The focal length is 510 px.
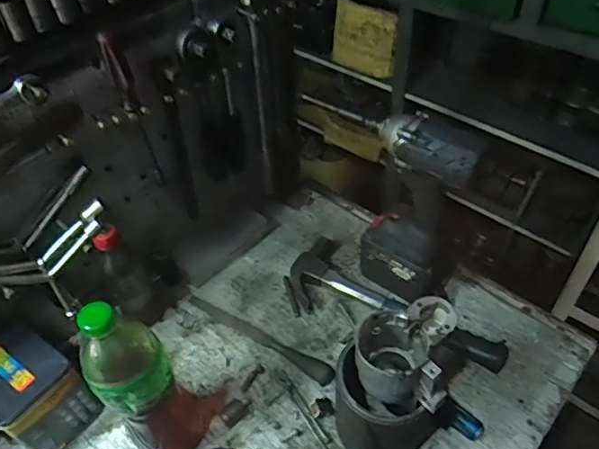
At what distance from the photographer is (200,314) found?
779 millimetres

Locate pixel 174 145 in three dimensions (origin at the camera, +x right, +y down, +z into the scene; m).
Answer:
(-0.172, -0.110, 0.718)

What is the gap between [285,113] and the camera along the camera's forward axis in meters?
0.869

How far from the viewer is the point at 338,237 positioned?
0.892 metres

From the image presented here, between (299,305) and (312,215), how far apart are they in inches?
8.13

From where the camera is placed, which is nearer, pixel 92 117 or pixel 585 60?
pixel 92 117

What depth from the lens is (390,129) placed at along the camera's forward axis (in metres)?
0.613

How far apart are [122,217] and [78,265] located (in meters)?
0.087

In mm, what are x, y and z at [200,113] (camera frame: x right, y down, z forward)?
(-136, -151, 709)

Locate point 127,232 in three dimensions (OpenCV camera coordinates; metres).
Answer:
(-0.246, 0.012, 0.740)

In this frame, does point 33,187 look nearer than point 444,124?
Yes

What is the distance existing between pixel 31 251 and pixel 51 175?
0.091 m

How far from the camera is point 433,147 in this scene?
0.582 m

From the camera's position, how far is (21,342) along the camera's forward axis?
0.621 metres

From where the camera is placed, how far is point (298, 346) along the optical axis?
2.412 feet

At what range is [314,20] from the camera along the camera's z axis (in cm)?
175.8

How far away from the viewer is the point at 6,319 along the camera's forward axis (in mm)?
654

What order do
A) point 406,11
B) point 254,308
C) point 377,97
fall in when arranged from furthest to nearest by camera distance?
point 377,97
point 406,11
point 254,308

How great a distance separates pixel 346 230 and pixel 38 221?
19.16 inches

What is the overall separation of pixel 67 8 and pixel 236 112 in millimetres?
282

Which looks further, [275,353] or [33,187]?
[275,353]

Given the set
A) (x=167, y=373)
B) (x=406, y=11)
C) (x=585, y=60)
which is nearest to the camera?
(x=167, y=373)

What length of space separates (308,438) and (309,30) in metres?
1.483
